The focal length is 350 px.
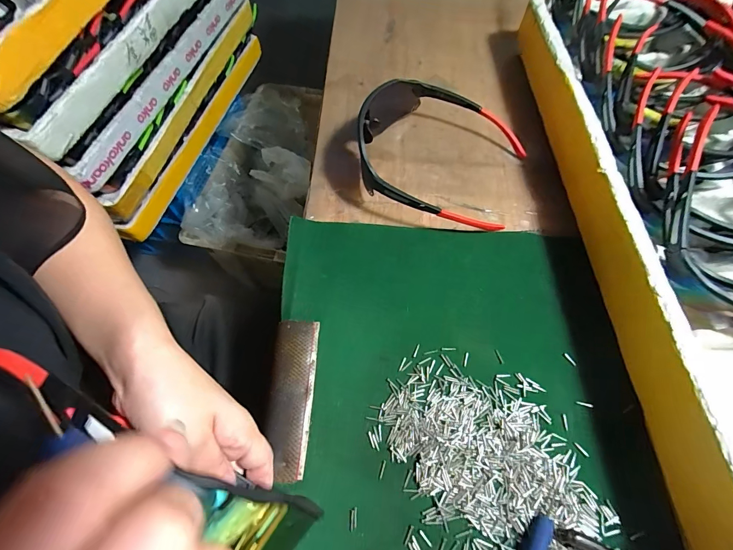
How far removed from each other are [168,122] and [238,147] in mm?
294

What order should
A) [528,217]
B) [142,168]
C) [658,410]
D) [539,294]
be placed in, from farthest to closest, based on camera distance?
[142,168] → [528,217] → [539,294] → [658,410]

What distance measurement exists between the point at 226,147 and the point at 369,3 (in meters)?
0.66

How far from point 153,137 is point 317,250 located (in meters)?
0.61

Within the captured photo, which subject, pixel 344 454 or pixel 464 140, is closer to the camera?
pixel 344 454

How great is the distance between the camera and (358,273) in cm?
32.8

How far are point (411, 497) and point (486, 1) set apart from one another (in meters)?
0.65

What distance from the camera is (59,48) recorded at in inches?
19.21

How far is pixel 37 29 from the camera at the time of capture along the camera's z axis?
475 mm

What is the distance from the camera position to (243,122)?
0.98 meters

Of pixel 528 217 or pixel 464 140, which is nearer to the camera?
pixel 528 217

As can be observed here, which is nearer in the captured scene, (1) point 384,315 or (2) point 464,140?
(1) point 384,315

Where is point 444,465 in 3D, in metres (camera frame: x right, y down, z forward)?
(0.056, 0.138, 0.255)

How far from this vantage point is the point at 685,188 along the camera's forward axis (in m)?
0.26

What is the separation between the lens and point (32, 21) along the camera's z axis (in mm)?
474

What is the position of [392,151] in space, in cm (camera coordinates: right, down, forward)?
(2.9, -13.9, 39.4)

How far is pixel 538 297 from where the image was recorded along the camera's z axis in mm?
324

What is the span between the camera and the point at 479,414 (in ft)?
0.89

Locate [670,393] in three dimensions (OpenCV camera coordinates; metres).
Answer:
(0.216, 0.084, 0.249)

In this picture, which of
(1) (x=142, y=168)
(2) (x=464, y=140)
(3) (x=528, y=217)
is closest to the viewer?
(3) (x=528, y=217)

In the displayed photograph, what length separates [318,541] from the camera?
236 mm

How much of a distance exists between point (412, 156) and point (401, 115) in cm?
6.6

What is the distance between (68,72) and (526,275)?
682mm
